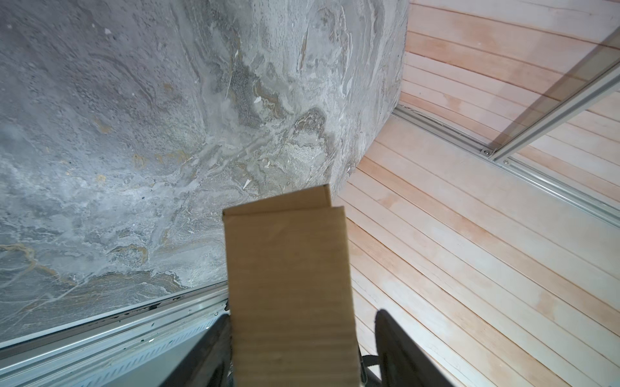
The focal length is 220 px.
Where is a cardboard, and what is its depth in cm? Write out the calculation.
Position in the image: (287, 252)
Endpoints: (229, 293), (350, 285)
Size in pixels = sqrt((350 - 229)**2 + (293 - 285)**2) = 121 px
True size ~ 5.0 cm
Depth = focal length * true size / size in pixels = 220 * 5.0 / 121 = 9.1 cm
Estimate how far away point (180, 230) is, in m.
0.31
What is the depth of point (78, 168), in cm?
18.3
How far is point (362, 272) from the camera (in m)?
0.88
